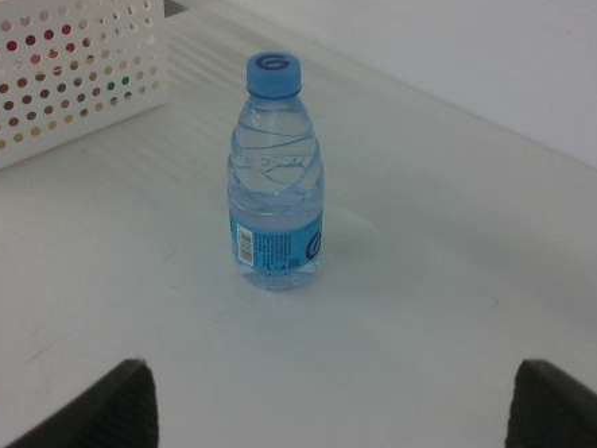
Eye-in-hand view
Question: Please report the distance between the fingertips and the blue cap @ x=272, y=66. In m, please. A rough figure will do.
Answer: Measured from the fingertips, the blue cap @ x=272, y=66 is 0.26 m away.

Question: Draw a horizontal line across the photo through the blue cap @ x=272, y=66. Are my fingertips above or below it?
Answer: The fingertips appear below the blue cap @ x=272, y=66 in the photo.

